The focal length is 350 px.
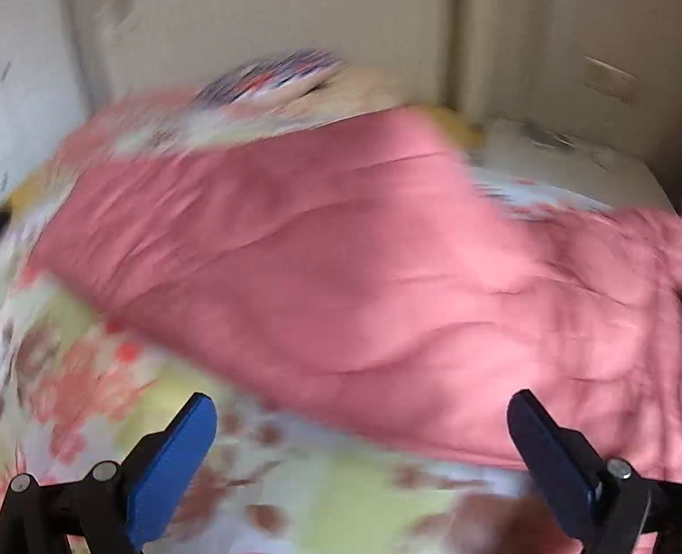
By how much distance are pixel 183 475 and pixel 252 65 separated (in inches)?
38.99

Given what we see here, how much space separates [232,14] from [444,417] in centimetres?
123.6

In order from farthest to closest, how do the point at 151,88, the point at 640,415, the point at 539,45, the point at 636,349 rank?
1. the point at 151,88
2. the point at 539,45
3. the point at 636,349
4. the point at 640,415

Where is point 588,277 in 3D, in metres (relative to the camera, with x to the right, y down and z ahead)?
(0.164, -0.002, 0.195)

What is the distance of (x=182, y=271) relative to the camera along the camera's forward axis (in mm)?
173

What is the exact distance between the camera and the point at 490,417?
0.439ft

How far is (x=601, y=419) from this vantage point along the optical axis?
12.9 centimetres

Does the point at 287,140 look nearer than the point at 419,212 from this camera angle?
No

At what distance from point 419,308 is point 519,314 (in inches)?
2.45

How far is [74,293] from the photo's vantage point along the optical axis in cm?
19.5

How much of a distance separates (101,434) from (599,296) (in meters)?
0.308

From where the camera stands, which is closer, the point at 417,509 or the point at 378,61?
the point at 417,509

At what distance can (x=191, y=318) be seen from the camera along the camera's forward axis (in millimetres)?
158

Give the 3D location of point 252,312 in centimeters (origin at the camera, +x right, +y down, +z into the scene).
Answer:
(-3.9, 1.5, 15.1)

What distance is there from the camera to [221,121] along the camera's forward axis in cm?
35.7

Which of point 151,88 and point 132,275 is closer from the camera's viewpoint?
point 132,275

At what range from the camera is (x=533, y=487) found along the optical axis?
0.139m

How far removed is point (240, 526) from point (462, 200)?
0.200 m

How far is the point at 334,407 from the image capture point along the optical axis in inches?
5.24

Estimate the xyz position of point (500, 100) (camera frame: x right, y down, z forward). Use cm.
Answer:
(42.5, -48.9, 80.8)

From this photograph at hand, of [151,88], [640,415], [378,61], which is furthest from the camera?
[151,88]

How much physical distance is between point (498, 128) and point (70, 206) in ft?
2.931

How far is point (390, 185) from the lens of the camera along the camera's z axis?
15.6 cm
